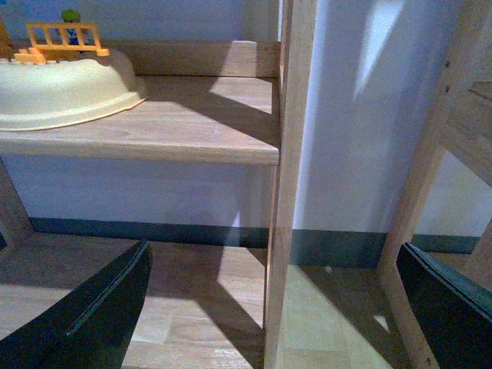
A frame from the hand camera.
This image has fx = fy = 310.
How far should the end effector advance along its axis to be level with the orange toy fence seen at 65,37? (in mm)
approx. 296 millimeters
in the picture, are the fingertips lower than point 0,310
no
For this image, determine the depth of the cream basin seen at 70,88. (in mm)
approx. 302 millimeters
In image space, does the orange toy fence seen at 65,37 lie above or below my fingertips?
above
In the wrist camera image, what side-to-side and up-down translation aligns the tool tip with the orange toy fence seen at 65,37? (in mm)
left: 206 millimeters, up: 47 millimeters
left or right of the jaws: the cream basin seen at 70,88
left
